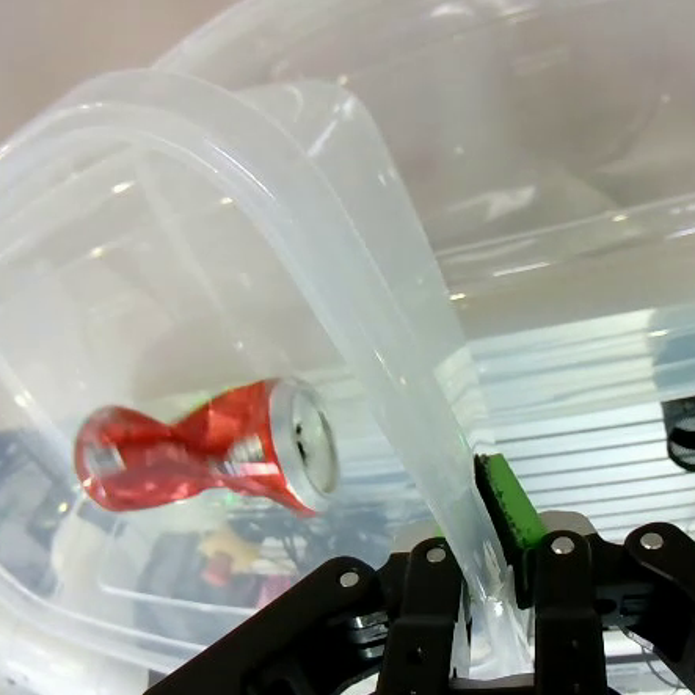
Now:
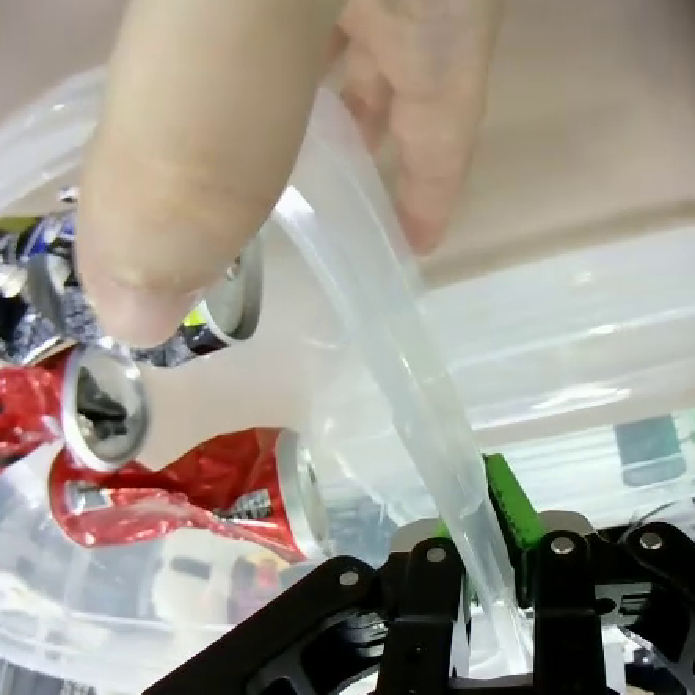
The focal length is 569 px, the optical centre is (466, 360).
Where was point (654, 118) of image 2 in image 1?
out of view
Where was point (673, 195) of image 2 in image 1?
out of view
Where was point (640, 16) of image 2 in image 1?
out of view
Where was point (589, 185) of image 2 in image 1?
out of view
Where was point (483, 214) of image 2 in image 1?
out of view
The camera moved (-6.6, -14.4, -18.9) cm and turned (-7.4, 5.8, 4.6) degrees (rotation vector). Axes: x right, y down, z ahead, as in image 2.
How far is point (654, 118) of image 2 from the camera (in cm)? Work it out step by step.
In image 1: out of view, so can't triangulate
Depth: about 30.5 cm
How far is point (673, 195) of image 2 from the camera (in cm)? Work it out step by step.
In image 1: out of view, so can't triangulate
Depth: about 34.4 cm
